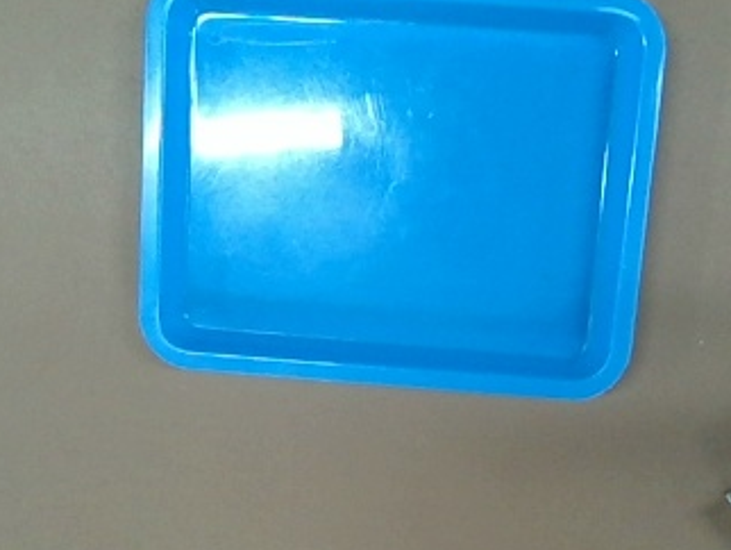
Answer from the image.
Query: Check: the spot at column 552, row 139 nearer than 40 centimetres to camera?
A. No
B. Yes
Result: A. No
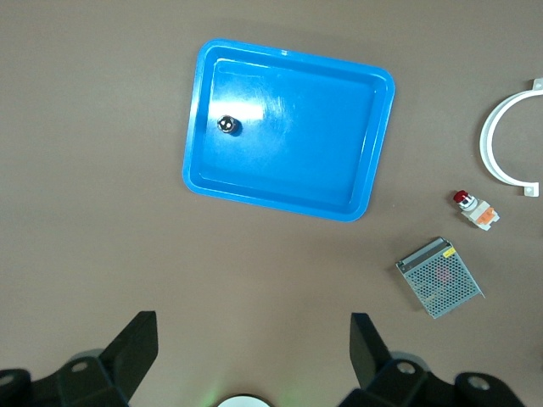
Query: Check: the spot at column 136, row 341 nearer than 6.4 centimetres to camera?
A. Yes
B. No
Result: B. No
